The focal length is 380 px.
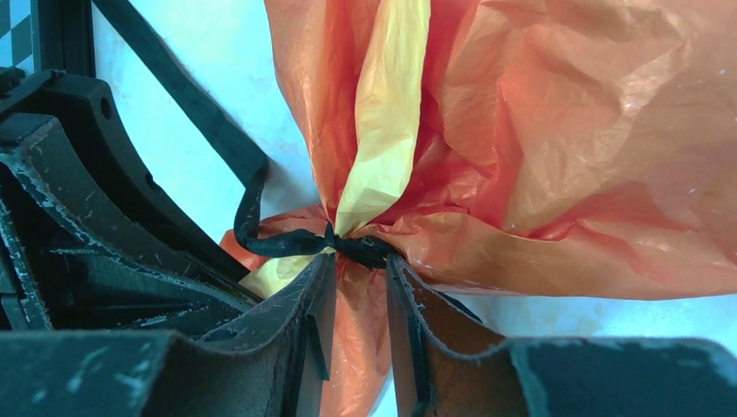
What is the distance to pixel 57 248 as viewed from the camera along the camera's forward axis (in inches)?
4.51

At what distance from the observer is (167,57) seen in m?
0.283

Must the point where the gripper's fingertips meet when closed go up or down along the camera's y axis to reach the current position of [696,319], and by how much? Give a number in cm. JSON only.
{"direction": "down", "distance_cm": 1.9}

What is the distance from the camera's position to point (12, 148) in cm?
8.9

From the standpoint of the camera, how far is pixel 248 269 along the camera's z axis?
0.580 feet

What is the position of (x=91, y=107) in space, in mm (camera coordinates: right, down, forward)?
(-89, -33, 119)

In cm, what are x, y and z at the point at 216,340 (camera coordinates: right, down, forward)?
(-2.8, 2.4, 6.8)

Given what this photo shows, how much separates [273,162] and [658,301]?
20.3cm

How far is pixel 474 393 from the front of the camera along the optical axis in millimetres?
44

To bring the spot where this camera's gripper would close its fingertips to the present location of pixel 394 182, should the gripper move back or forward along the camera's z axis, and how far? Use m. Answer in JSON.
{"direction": "back", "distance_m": 0.019}

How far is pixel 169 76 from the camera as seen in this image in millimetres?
281

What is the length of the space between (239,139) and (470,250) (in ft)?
0.584

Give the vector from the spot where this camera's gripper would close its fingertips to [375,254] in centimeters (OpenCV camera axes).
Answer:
(0.7, -0.3, 0.0)

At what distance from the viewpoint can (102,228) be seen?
11.4cm

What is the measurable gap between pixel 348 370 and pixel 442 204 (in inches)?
3.55

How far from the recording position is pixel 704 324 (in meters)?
0.136

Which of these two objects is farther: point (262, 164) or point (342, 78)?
point (262, 164)

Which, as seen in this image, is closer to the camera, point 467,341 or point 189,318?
point 467,341

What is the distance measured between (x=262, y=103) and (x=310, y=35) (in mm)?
111

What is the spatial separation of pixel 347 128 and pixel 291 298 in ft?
0.268

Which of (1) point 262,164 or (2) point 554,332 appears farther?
(1) point 262,164

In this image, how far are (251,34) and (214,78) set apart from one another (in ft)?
0.136

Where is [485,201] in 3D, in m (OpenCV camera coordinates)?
(0.044, -0.004, 0.141)

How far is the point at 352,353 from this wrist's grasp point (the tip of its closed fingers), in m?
0.049

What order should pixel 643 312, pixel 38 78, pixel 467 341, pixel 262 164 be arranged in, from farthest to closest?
pixel 262 164 > pixel 643 312 > pixel 38 78 > pixel 467 341

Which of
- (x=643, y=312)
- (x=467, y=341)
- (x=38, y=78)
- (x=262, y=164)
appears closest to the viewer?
(x=467, y=341)

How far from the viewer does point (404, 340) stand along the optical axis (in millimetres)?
89
